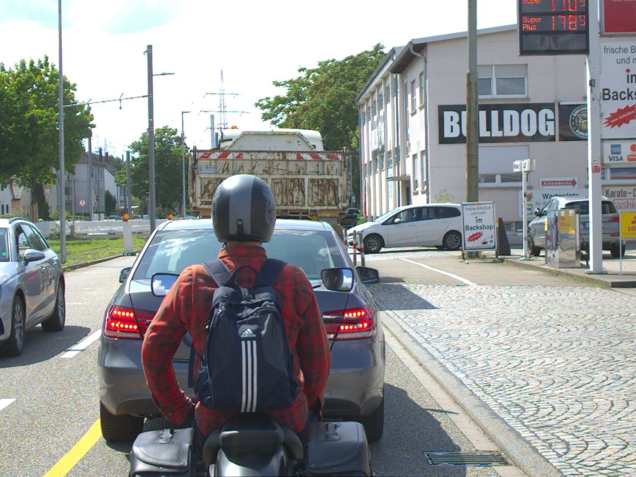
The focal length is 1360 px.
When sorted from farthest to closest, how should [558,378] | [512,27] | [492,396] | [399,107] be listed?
[399,107]
[512,27]
[558,378]
[492,396]

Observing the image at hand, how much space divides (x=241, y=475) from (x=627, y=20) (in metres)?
22.4

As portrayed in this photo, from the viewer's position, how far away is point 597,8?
25505mm

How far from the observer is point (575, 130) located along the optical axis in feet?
163

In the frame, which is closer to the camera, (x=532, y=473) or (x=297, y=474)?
(x=297, y=474)

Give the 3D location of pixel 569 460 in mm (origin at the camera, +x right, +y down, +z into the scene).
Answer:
(1535, 1348, 8343)

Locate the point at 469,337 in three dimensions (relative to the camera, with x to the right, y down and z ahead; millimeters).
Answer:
(1769, 1156, 15987)

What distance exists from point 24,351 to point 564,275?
47.8ft

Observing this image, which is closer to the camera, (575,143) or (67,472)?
(67,472)

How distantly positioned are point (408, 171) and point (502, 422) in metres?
54.2

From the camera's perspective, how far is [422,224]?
46.4 m

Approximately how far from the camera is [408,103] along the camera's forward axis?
63.7 metres

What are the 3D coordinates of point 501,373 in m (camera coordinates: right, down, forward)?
(1.69, 1.24, 12.62)

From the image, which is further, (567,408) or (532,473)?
(567,408)

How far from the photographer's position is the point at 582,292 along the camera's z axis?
22.5 metres

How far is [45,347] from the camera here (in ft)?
49.3

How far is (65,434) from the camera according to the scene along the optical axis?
31.0 feet

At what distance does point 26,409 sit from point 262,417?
633 centimetres

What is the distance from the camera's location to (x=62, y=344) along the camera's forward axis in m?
15.5

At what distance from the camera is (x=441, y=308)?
67.7 ft

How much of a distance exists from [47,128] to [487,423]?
67744mm

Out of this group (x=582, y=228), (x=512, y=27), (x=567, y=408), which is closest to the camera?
(x=567, y=408)

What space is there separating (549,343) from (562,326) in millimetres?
1886
